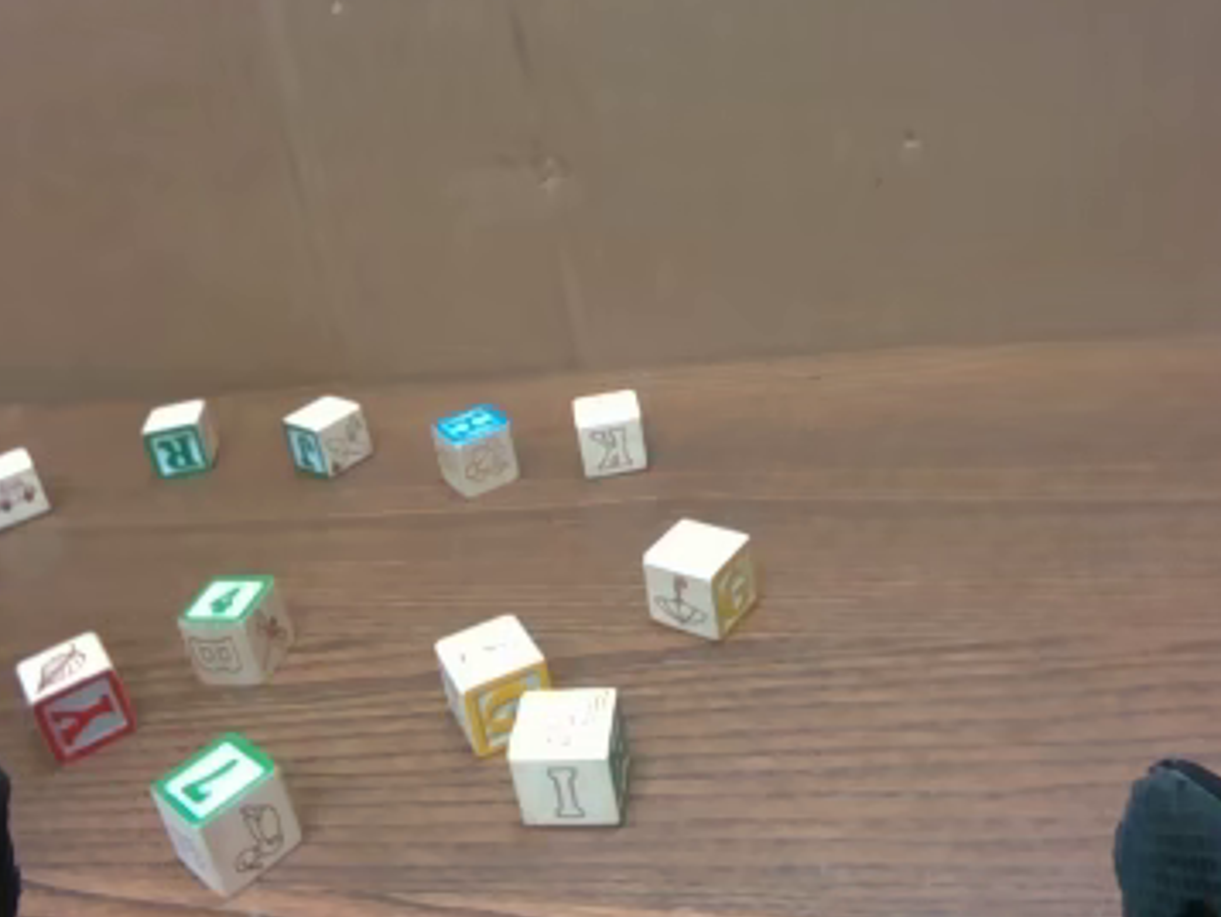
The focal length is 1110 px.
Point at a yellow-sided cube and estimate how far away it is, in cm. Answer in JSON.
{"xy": [490, 655], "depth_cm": 37.4}
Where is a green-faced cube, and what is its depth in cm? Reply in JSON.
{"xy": [234, 627], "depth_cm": 41.7}
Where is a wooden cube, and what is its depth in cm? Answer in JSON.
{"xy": [227, 809], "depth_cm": 32.8}
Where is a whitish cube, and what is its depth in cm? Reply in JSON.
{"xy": [706, 586], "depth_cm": 39.9}
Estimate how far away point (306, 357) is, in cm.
70.3
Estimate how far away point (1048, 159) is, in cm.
55.7
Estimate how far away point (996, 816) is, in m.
0.318
